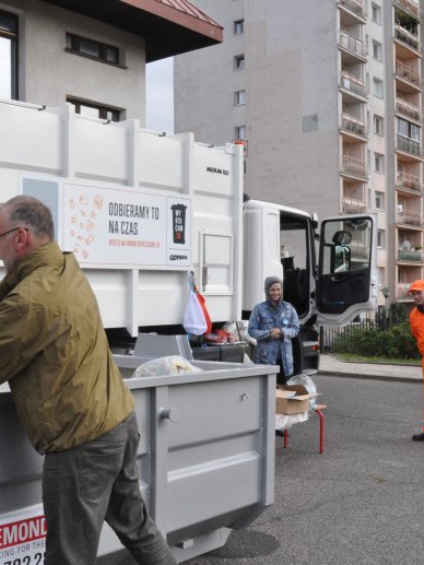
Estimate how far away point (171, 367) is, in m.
3.732
